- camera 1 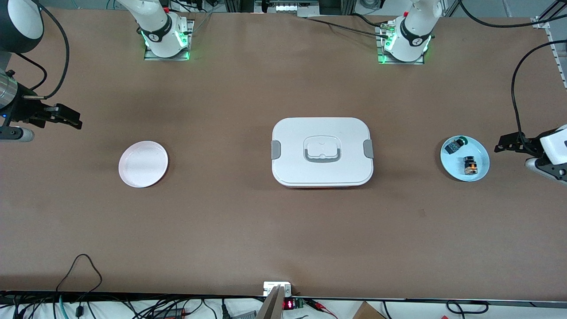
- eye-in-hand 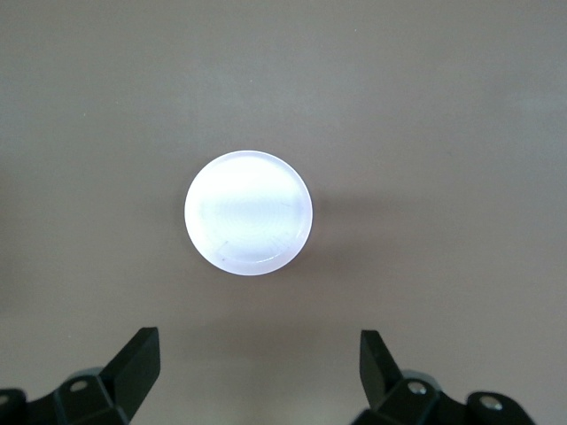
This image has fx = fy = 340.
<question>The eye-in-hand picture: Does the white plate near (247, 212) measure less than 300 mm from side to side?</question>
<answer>yes</answer>
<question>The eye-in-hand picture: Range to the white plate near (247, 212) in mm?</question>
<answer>512 mm</answer>
